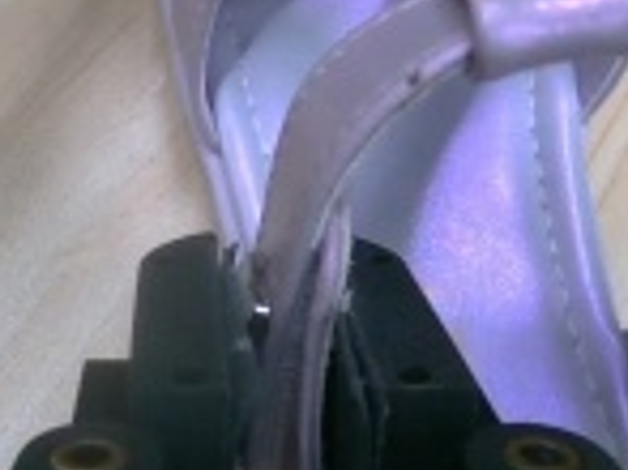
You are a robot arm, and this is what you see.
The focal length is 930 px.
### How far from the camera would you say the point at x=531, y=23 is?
approximately 7.9 cm

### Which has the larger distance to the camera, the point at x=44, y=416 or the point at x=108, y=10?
the point at x=108, y=10

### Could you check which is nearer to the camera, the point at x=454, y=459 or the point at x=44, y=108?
the point at x=454, y=459

